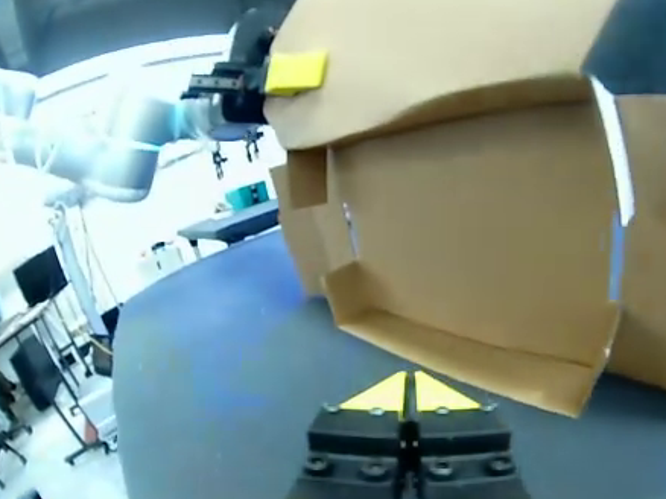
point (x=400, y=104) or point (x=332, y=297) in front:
point (x=400, y=104)
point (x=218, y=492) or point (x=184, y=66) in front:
point (x=218, y=492)
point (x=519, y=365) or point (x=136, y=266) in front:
point (x=519, y=365)
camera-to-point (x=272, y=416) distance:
17.4cm
